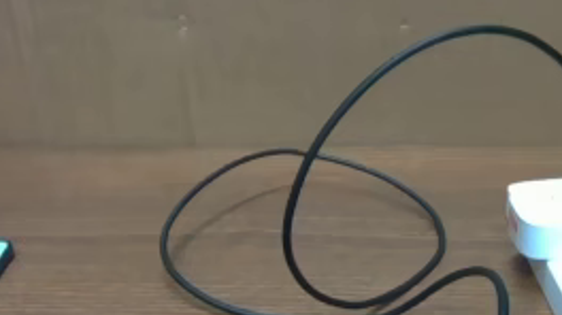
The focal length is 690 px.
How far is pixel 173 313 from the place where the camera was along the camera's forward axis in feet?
1.392

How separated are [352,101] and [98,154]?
384mm

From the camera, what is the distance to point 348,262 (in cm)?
45.9

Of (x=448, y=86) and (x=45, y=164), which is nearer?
(x=448, y=86)

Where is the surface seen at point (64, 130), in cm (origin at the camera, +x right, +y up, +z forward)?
(-20.1, 2.5, 68.0)

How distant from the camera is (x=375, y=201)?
535 millimetres

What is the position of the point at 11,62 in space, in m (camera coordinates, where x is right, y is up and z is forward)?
(-0.241, 0.085, 0.658)

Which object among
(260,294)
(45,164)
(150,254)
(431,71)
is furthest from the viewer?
(45,164)

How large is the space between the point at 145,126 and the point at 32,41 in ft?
0.400

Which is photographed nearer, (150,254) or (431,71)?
(150,254)

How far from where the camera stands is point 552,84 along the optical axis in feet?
1.909

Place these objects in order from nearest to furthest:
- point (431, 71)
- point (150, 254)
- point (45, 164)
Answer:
point (150, 254) < point (431, 71) < point (45, 164)

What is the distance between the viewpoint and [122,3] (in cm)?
61.6

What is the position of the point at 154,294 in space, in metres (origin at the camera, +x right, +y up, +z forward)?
(-0.078, -0.087, 0.446)

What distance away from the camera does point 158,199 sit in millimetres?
566

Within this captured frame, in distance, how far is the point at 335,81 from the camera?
614 mm

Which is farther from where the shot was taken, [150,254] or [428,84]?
[428,84]

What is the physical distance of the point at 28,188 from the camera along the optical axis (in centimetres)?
60.8

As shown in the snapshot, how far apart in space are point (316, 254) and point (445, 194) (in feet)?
0.420

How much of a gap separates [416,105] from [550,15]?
137mm

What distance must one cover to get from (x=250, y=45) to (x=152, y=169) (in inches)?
5.42

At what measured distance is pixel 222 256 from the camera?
479 millimetres

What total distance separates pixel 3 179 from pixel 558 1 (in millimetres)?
496
